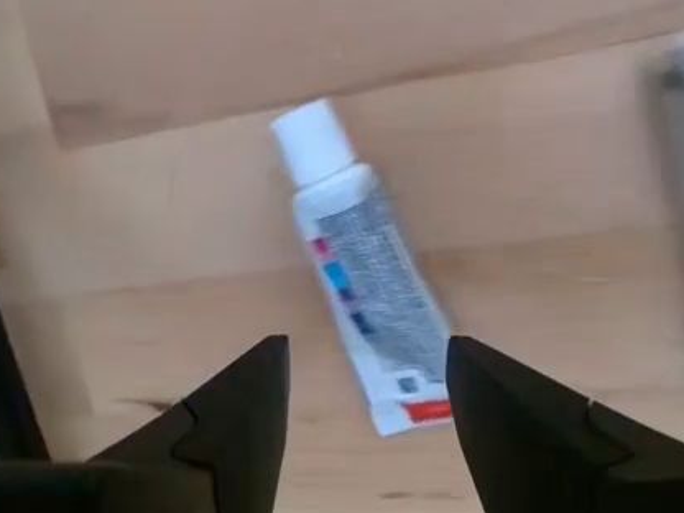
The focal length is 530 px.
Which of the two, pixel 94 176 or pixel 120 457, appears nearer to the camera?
pixel 120 457

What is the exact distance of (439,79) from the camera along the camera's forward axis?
14.3 centimetres

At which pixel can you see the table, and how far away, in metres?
[549, 36], 0.136 metres

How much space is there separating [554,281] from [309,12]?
10.1cm

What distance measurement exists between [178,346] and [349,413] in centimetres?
6.3

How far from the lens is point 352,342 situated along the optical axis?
15.7cm

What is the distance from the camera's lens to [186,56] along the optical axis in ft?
0.504

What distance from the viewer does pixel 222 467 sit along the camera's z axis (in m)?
0.062

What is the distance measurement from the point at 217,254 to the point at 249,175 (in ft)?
0.092

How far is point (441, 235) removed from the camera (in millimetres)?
155

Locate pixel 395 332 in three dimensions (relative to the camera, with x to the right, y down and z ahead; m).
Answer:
(0.015, 0.022, 0.152)

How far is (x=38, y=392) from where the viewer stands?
20.0 centimetres

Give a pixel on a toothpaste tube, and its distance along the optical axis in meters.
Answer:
(359, 270), 0.146 meters

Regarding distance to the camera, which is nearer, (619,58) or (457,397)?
(457,397)

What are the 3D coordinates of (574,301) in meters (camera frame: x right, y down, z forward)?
(0.066, 0.013, 0.153)

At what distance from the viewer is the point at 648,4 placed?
0.427 feet

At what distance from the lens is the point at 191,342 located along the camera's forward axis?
181 mm

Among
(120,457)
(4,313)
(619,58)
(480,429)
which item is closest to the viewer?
(120,457)

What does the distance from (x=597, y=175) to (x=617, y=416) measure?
89mm
